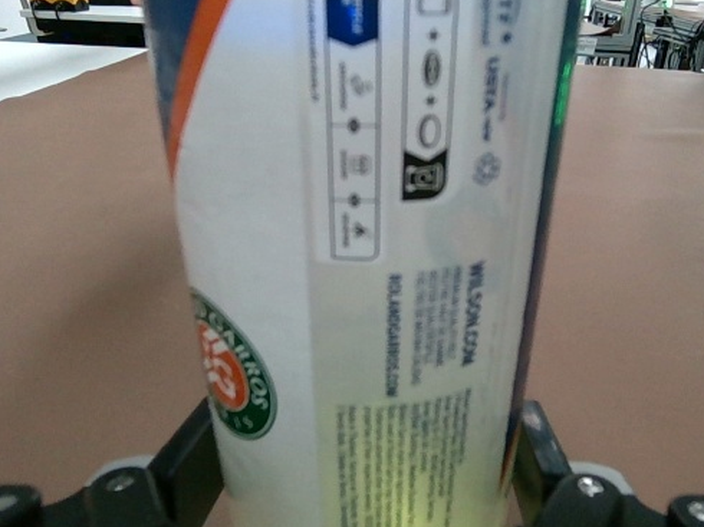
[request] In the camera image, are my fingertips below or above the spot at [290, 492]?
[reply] In the camera image, the fingertips are above the spot at [290, 492].
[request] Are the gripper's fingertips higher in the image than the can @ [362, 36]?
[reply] No.
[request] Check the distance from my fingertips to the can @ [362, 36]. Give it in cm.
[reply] 13.0cm away.
